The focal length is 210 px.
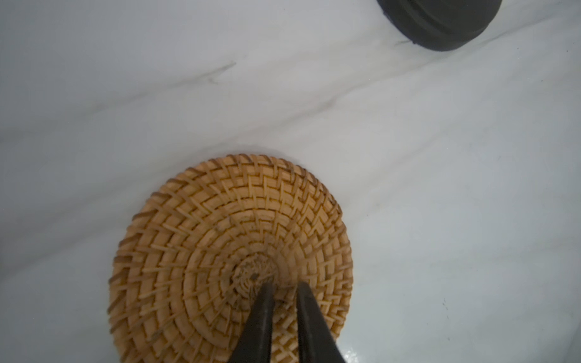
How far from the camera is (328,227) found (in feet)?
0.37

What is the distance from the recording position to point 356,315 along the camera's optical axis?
0.397 ft

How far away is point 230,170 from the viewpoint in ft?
0.32

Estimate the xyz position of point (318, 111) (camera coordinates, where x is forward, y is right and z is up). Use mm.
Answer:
(119, 16, 37)

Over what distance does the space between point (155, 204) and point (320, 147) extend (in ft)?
0.27

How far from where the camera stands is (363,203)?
0.411 ft

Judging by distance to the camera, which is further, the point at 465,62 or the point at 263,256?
the point at 465,62

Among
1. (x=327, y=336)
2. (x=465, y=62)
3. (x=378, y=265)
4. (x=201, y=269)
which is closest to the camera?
(x=327, y=336)

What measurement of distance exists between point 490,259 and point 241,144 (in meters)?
0.19

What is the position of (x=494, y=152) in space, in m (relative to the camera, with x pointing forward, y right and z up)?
(0.164, 0.153, 0.021)

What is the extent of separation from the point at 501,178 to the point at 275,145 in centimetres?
17.7

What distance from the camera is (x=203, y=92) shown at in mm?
99

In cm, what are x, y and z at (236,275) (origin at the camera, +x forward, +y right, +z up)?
(9.6, -2.4, -3.9)

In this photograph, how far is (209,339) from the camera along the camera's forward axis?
0.297 ft

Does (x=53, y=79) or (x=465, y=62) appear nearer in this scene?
(x=53, y=79)

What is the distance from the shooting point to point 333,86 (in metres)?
0.12

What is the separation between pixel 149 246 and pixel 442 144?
0.18 metres

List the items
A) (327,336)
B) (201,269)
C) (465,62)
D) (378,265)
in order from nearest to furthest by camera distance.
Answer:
(327,336)
(201,269)
(378,265)
(465,62)

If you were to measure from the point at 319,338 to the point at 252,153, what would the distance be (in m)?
0.07

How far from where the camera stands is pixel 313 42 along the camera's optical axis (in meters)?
0.12

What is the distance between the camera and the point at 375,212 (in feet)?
0.42

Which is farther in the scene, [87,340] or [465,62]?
[465,62]

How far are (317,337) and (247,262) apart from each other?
0.144 feet
